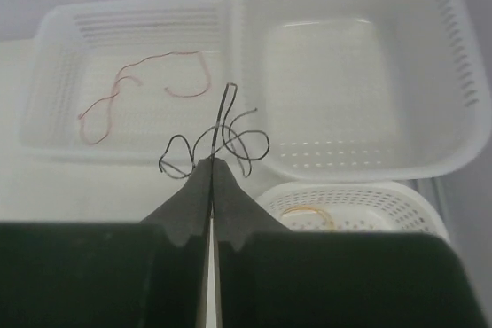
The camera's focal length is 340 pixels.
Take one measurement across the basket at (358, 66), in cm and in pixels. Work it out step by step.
True size ≈ 30.0 cm
Opposite edges: (236, 75), (477, 52)
Size in pixels = √((477 - 236)² + (75 - 52)²) = 242 px
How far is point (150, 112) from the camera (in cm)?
61.5
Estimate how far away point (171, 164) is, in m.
0.582
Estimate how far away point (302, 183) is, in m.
0.439
